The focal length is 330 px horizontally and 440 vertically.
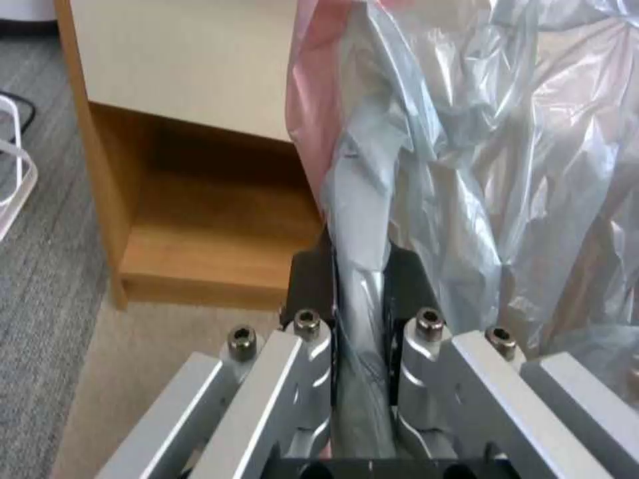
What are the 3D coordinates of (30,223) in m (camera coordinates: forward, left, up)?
(0.547, 0.494, 0.020)

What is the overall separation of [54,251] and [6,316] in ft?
0.33

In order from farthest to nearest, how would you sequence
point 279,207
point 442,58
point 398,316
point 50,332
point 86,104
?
point 279,207
point 50,332
point 86,104
point 442,58
point 398,316

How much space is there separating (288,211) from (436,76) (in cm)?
53.5

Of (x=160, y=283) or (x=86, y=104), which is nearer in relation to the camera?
(x=86, y=104)

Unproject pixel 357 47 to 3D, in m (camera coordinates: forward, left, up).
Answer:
(0.111, -0.013, 0.049)

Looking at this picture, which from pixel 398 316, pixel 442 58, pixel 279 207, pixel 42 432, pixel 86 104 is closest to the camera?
pixel 398 316

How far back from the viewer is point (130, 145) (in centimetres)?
47.8

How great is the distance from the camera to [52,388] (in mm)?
429

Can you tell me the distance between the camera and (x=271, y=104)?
0.36 metres

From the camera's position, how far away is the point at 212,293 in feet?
1.74

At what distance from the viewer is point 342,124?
0.377 feet

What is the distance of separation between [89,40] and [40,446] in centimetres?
36.4

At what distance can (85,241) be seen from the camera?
55.9 centimetres

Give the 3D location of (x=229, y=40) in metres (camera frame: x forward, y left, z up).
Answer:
(0.312, 0.087, 0.144)

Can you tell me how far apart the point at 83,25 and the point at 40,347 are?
35.3 centimetres

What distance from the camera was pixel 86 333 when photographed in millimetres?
479

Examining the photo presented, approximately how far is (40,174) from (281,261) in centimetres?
47.9

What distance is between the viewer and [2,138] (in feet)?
2.07

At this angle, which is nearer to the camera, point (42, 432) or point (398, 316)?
point (398, 316)

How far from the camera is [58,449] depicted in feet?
1.30

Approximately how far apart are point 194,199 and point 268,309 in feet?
0.67
